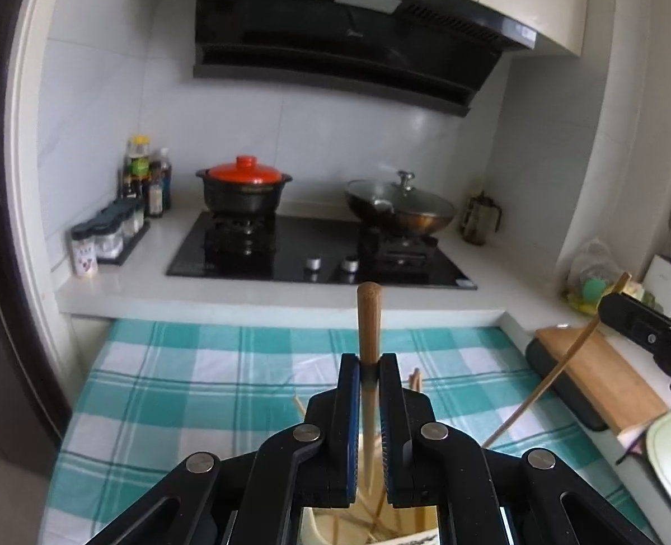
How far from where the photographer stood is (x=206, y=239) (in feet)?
2.686

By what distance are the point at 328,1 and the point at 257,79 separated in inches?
12.36

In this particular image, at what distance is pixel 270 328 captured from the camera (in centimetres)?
66.6

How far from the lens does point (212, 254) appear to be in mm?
794

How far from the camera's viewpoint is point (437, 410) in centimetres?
53.5

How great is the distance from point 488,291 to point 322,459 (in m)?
0.878

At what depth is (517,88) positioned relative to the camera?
99.2 cm

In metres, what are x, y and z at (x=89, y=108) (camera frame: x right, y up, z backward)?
(-0.592, 0.384, -0.596)

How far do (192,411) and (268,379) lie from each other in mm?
144

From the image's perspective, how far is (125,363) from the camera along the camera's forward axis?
0.515 meters

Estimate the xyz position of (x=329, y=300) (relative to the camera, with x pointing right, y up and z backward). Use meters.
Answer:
(-0.013, -0.057, -0.706)

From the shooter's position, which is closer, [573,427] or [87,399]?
[87,399]

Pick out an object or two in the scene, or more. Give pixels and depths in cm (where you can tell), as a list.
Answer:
- wok [402, 210]: 80.0 cm
- teal checked tablecloth [188, 381]: 51.8 cm
- wooden chopstick [368, 319]
- red-lidded pot [244, 187]: 77.4 cm

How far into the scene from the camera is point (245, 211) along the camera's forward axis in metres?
0.815

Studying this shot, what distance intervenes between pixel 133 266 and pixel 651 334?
2.807ft

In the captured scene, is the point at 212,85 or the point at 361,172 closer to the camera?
the point at 212,85

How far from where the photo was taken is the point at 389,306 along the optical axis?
2.337 ft

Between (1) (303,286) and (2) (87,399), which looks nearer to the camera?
(2) (87,399)
